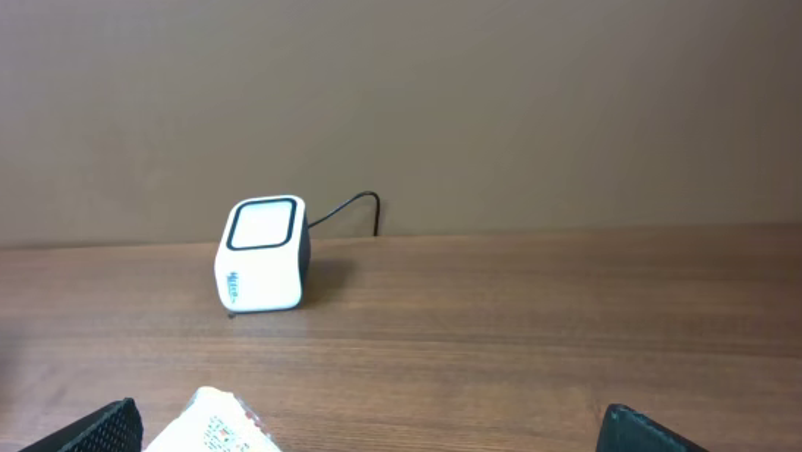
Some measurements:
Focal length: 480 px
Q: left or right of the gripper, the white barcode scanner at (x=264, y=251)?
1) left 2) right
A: 1) left
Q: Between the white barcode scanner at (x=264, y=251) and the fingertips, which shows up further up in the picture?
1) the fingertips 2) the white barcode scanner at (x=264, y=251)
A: 2) the white barcode scanner at (x=264, y=251)
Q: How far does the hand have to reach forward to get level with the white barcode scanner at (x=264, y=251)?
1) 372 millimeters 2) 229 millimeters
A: 1) 372 millimeters
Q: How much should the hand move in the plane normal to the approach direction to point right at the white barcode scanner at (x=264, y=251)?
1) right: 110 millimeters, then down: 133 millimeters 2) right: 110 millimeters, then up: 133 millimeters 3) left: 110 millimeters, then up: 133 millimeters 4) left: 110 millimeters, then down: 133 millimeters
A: 4) left: 110 millimeters, then down: 133 millimeters
